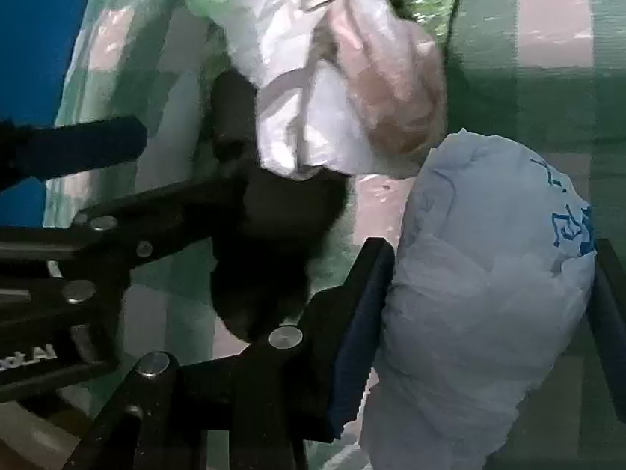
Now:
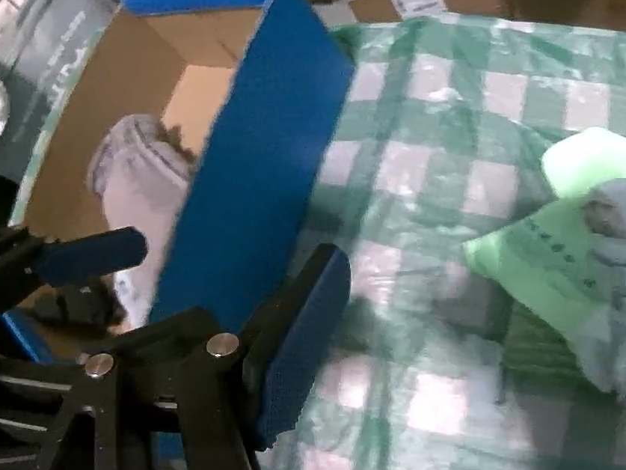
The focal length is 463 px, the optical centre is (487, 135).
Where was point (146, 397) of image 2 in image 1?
on the gripper
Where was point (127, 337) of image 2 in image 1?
on the gripper
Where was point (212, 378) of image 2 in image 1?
on the gripper
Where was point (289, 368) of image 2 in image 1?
on the gripper
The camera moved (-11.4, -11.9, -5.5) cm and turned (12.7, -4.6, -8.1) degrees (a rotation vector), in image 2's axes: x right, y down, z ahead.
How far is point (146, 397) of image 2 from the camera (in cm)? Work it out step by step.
Same point in image 1: it moves with the camera, so can't triangulate
Depth by eye ≈ 5.8 cm
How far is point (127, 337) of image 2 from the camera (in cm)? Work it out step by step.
Same point in image 1: it moves with the camera, so can't triangulate
Depth by eye ≈ 9.8 cm
